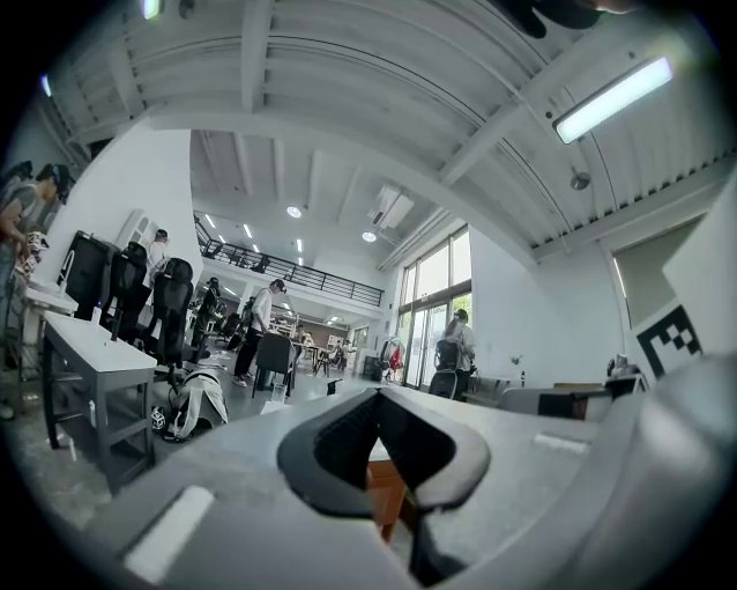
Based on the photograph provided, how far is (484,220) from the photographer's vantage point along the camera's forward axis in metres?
1.572

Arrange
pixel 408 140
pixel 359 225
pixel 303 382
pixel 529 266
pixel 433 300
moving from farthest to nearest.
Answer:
pixel 359 225 → pixel 433 300 → pixel 303 382 → pixel 529 266 → pixel 408 140

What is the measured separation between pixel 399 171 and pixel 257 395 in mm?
2856

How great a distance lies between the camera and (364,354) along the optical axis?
637.6 centimetres

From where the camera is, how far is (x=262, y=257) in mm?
6464

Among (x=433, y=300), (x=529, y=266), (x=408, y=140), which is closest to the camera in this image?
(x=408, y=140)

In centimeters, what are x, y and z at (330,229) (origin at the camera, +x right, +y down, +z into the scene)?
(-161.2, -280.2, 716.8)

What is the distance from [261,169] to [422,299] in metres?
7.261

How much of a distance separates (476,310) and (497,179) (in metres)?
2.193

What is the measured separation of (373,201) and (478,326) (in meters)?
5.147

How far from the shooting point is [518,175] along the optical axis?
1156 millimetres

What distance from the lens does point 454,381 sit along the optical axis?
5.654ft

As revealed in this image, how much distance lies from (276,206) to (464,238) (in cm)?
719.5

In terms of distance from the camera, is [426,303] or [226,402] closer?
[226,402]

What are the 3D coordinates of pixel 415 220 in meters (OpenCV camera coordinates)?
(1.586, -2.568, 5.609)

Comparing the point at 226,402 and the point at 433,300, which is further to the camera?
the point at 433,300

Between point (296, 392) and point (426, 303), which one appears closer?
point (296, 392)

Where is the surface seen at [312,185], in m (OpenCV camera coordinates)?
(-1.992, -3.870, 5.493)

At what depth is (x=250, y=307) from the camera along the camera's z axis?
2.235 m

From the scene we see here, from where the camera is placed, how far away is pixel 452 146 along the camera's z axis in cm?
119.0

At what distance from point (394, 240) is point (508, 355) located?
17.475ft

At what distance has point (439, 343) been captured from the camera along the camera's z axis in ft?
6.728

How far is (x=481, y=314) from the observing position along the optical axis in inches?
106.52
